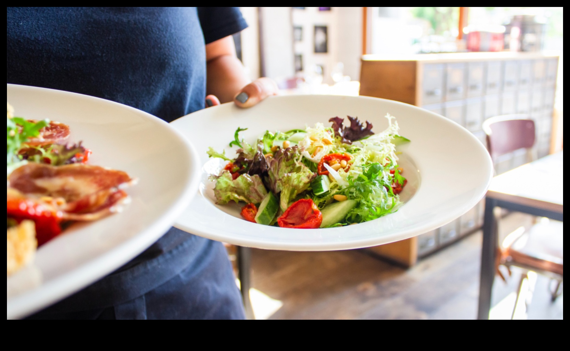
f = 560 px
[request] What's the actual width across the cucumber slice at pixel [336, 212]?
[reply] 2 centimetres
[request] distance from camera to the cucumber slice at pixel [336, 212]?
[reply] 56 centimetres
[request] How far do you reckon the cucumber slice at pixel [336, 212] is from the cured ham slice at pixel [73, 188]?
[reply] 28 centimetres
